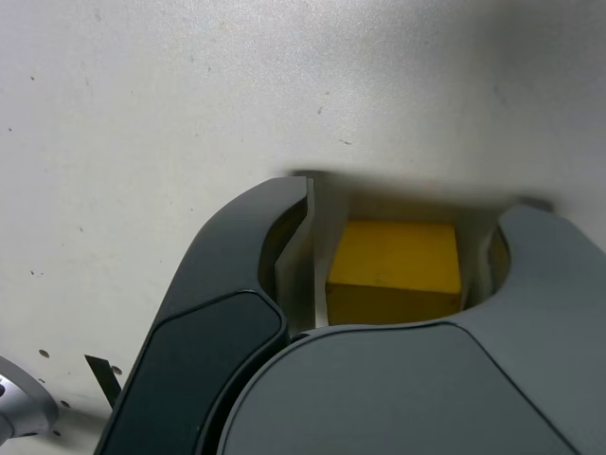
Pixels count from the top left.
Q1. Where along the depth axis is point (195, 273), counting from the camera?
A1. 8.2 centimeters.

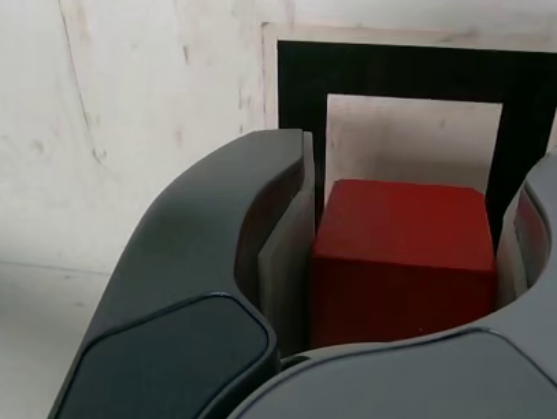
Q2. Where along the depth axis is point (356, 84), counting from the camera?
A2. 18.8 centimeters.

